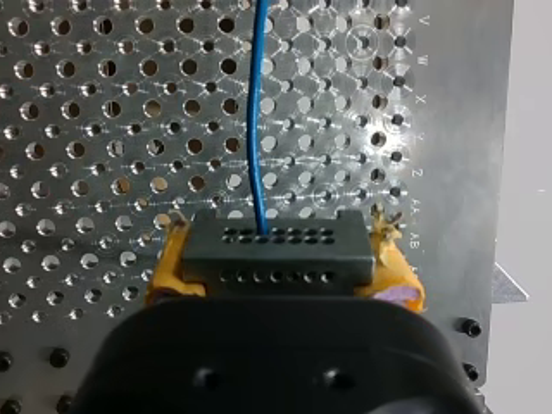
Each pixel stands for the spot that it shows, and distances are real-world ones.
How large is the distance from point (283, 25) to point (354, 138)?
7.1cm

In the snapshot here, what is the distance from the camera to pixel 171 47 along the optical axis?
26.4 centimetres

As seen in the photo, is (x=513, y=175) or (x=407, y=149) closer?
(x=407, y=149)

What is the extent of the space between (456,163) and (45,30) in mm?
228

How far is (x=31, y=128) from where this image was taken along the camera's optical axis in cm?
26.4

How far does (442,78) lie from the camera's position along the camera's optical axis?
11.18 inches

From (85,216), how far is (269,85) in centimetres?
12.1

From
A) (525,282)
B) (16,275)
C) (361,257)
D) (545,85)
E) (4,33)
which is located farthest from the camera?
(525,282)

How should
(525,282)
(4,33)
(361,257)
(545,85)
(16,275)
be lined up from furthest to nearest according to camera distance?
(525,282), (545,85), (16,275), (4,33), (361,257)

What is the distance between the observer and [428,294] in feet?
1.021

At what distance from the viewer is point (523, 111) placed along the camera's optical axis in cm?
31.8

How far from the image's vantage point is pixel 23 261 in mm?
279

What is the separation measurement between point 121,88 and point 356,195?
138 mm

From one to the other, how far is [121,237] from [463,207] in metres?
0.195

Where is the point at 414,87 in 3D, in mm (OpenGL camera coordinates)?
(76, 65, -283)

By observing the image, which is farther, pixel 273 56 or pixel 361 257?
pixel 273 56

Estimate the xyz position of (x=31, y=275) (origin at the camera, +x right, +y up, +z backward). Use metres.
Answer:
(-0.132, -0.037, -0.281)

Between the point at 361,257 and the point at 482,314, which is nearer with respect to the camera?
the point at 361,257

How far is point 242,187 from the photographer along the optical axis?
283 mm

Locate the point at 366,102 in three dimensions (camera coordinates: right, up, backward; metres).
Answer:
(0.049, 0.057, -0.282)

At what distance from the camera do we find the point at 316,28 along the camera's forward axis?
0.270m

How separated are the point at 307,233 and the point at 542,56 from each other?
26.0 cm

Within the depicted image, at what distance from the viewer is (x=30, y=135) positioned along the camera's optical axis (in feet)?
0.869
